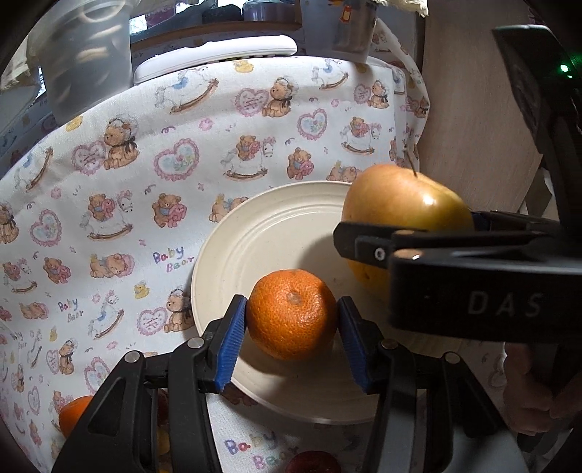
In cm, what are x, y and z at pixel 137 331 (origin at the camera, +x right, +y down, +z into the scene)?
(-11.7, 6.8, 13.3)

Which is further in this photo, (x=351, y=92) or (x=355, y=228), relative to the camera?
(x=351, y=92)

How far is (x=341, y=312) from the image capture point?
4.20 inches

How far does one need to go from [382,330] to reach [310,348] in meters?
0.06

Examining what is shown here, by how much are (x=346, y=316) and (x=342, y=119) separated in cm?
20.3

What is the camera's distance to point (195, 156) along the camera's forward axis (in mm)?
154

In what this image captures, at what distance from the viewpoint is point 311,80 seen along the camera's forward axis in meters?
0.16

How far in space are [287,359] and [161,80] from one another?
0.634 feet

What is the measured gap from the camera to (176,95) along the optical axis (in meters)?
0.12

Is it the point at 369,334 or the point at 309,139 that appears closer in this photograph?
the point at 369,334

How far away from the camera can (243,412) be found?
101 millimetres

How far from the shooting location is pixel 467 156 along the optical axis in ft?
0.70

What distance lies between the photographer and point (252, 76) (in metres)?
0.14

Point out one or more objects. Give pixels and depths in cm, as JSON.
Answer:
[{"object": "cream plate", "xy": [277, 232], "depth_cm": 19.0}]

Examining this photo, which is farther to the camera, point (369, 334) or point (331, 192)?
point (331, 192)

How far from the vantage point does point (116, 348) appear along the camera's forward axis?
4.73 inches

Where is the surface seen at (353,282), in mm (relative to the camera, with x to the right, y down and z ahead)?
(47, 29, 158)

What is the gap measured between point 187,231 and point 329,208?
133 millimetres
